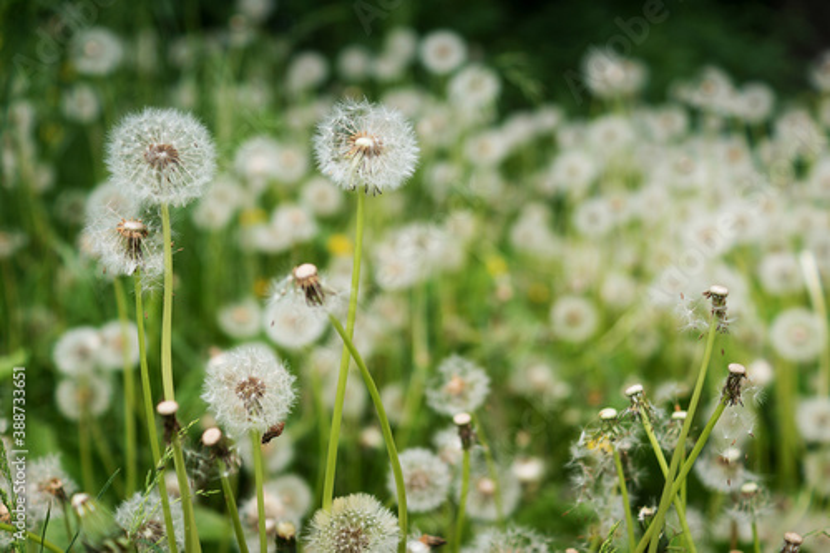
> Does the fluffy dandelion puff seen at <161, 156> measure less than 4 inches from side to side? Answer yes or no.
Yes.
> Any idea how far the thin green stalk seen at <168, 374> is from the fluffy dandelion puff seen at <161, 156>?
About 3.6 inches.
